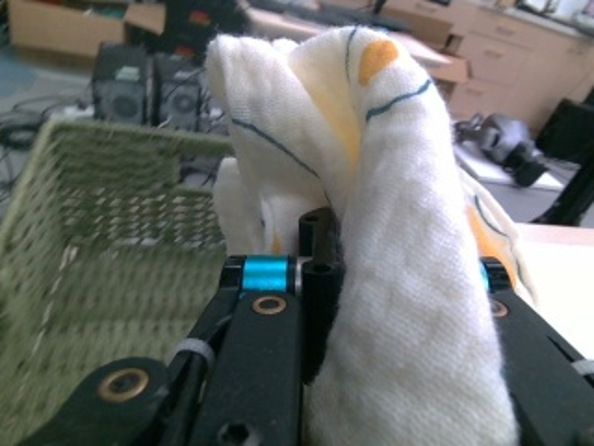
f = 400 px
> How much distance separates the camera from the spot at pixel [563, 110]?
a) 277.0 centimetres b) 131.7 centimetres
a
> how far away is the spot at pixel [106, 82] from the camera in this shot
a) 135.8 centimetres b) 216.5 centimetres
a
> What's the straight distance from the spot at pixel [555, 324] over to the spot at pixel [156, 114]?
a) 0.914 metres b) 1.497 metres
b
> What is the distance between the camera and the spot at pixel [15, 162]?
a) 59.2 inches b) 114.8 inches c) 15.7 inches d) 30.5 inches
a
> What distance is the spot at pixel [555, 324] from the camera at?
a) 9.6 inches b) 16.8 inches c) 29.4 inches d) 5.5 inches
b
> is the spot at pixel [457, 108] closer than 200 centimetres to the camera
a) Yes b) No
b
